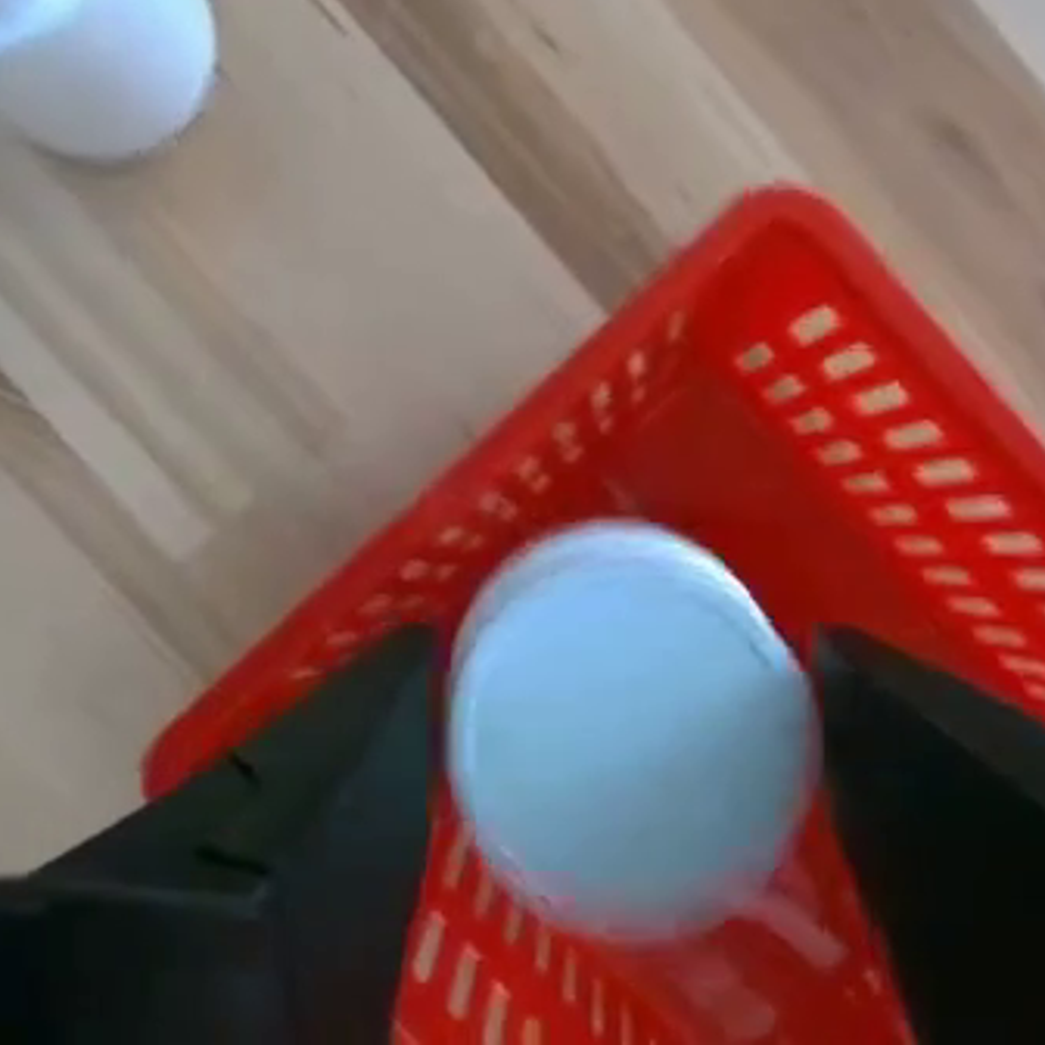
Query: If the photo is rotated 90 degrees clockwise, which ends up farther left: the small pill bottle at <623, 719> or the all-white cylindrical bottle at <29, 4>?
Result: the small pill bottle
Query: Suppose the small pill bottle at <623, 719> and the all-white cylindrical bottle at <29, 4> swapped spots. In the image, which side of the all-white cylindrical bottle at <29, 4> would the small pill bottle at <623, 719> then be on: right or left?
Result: left
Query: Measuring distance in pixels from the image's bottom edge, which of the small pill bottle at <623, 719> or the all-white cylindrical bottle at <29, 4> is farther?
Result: the all-white cylindrical bottle
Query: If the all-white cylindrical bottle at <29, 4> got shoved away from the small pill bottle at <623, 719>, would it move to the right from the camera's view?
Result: no
